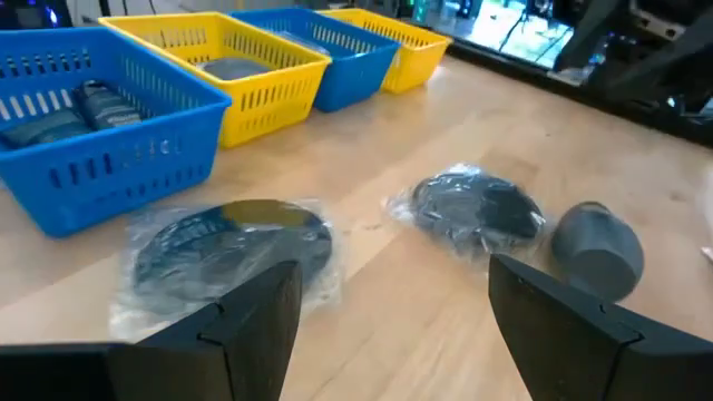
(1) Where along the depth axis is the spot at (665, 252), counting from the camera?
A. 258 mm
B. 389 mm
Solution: A
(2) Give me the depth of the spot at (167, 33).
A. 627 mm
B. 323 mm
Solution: B
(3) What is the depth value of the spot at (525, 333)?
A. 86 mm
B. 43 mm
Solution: A
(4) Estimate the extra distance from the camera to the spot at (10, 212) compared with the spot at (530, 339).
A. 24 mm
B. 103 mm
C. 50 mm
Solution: B
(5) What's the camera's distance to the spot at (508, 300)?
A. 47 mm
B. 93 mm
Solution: B
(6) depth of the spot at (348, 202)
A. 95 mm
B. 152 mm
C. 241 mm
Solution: C
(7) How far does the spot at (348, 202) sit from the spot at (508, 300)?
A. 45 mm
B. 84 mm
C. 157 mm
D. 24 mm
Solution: C
